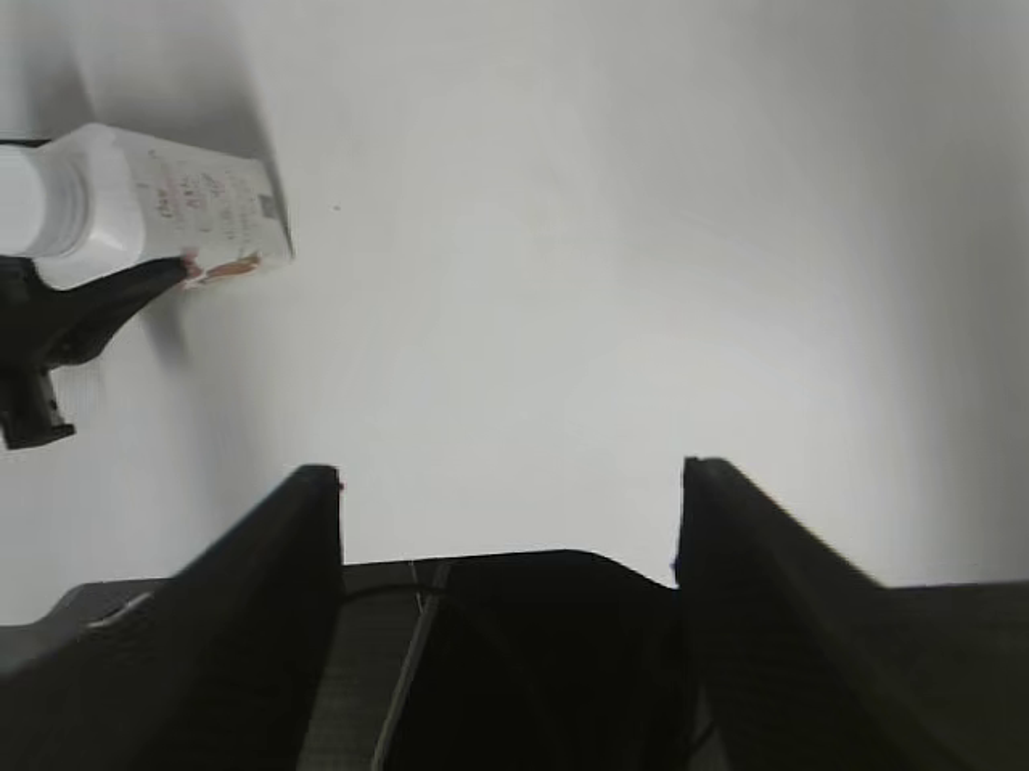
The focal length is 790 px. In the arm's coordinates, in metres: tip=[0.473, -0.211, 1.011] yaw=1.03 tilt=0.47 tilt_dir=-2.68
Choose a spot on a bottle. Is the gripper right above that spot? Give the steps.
Bottle: at (153, 199)
Where the gripper would land: (714, 326)
Gap right in the picture: about -0.203 m
Gap up in the picture: about 0.051 m
Picture right, in the arm's axes = (cos(yaw), sin(yaw)) = (cos(1.03), sin(1.03)) = (0.515, 0.857)
Picture up, in the arm's axes = (-sin(yaw), cos(yaw)) = (-0.857, 0.515)
Move = gap right * picture right + gap up * picture up = -0.203 * (0.515, 0.857) + 0.051 * (-0.857, 0.515) = (-0.148, -0.148) m
Goal = tip + move = (0.473, -0.211) + (-0.148, -0.148) = (0.325, -0.359) m
Distance to move = sqrt((-0.148)^2 + (-0.148)^2) = 0.209 m
Lined up (within 0.02 m)? 0.209 >= 0.02, so no
